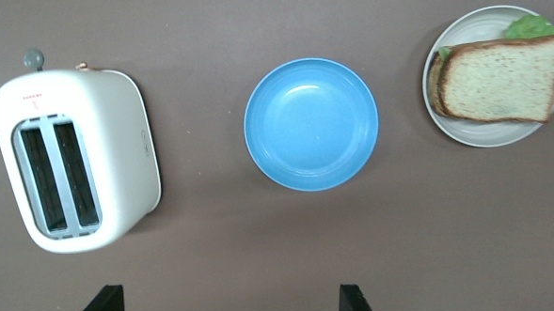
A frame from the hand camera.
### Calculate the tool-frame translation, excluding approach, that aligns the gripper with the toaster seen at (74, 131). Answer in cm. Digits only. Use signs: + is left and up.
[+21.6, +6.5]

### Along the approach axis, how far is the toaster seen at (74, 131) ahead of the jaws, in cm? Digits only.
29.4

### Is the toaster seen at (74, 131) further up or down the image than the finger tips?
up

